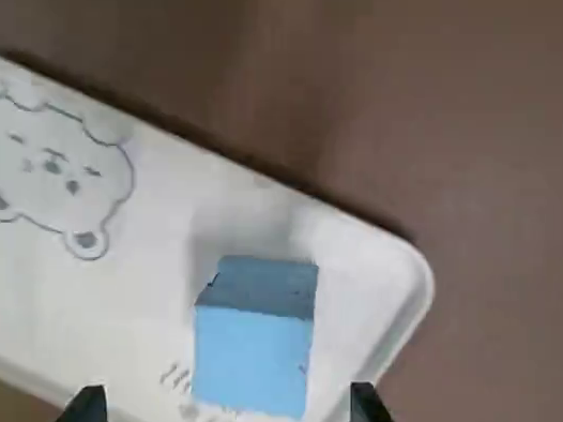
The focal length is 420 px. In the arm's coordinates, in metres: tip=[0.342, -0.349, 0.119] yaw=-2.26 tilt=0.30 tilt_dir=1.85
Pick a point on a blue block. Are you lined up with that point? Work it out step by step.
Blue block: at (250, 355)
Going straight down, the gripper lands at: (257, 312)
Gap right in the picture ≈ -0.002 m
Gap up in the picture ≈ -0.023 m
Picture right, in the arm's axes = (cos(yaw), sin(yaw)) = (cos(-2.26), sin(-2.26)) = (-0.636, -0.772)
Picture up, in the arm's axes = (-sin(yaw), cos(yaw)) = (0.772, -0.636)
Move = gap right × picture right + gap up × picture up = -0.002 × (-0.636, -0.772) + (-0.023) × (0.772, -0.636) = (-0.016, 0.016) m
New position = tip + move = (0.342, -0.349) + (-0.016, 0.016) = (0.326, -0.333) m
Distance to move = √((-0.016)² + 0.016²) = 0.023 m
Lined up (within 0.02 m)? 0.023 ≥ 0.02, so no
